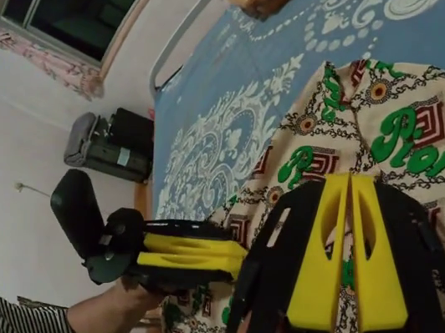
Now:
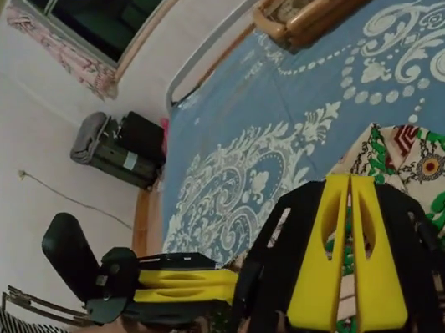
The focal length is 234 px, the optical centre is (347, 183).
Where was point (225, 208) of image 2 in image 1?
[205, 169]
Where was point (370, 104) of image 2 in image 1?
[328, 51]
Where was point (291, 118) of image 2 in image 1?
[261, 77]
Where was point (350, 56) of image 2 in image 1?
[312, 13]
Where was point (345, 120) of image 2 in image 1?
[306, 68]
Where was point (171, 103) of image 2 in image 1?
[155, 88]
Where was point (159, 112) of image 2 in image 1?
[146, 103]
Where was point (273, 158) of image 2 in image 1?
[245, 115]
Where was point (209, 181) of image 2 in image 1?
[191, 150]
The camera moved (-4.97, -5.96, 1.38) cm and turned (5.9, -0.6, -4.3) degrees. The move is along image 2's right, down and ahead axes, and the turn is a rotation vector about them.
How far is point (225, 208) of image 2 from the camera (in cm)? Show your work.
Match in image 1: (205, 169)
Lens distortion: too large to triangulate
Depth by eye ~ 46.7 cm
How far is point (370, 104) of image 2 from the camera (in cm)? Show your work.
Match in image 1: (328, 51)
Lens distortion: too large to triangulate
Depth by eye ~ 37.3 cm
